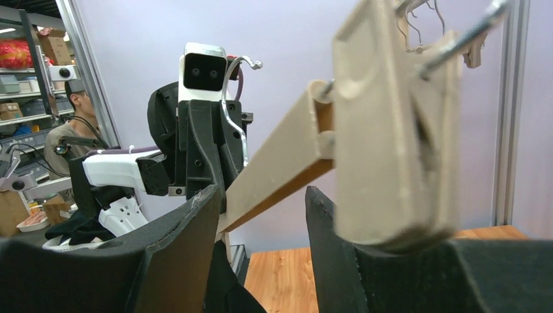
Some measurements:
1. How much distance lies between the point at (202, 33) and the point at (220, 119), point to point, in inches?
20 inches
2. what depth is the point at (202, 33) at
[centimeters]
68 centimeters
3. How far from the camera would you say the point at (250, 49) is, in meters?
0.69 meters
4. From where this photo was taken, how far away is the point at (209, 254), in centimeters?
12 centimeters
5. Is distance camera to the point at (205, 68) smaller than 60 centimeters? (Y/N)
Y
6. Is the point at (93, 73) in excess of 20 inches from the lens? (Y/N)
Y
